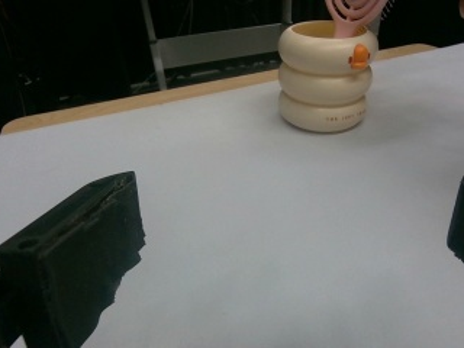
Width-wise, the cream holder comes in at 10 cm.
